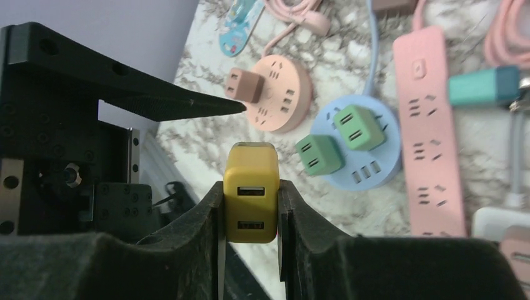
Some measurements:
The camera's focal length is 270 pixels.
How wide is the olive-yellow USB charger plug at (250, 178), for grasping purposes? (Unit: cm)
2.4

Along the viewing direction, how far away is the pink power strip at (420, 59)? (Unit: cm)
25.5

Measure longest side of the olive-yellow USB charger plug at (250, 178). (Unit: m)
0.052

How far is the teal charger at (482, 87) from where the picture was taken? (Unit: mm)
214

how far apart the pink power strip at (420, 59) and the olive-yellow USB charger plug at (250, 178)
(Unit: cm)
22.6

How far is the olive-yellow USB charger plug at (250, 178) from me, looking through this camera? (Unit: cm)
12.2

